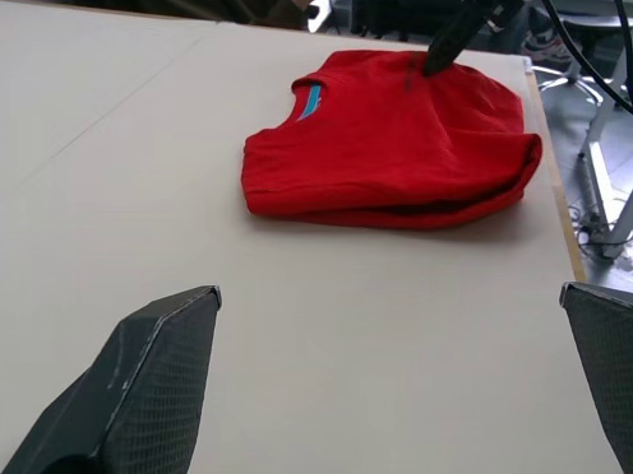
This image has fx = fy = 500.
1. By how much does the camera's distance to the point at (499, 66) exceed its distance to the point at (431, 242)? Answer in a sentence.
The extra depth of the point at (499, 66) over the point at (431, 242) is 0.272 meters.
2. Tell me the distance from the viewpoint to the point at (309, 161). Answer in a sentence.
From the look of it, the point at (309, 161) is 0.387 meters from the camera.
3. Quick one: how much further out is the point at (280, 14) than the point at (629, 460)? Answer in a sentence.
Compared with the point at (629, 460), the point at (280, 14) is farther from the lens by 0.851 meters.
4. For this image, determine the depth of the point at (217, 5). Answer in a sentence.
The camera sees the point at (217, 5) at a depth of 0.932 meters.
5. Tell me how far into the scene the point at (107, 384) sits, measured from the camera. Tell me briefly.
The point at (107, 384) is at a depth of 0.063 meters.
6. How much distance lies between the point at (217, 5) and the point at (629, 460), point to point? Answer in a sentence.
The distance from the point at (217, 5) to the point at (629, 460) is 0.998 meters.
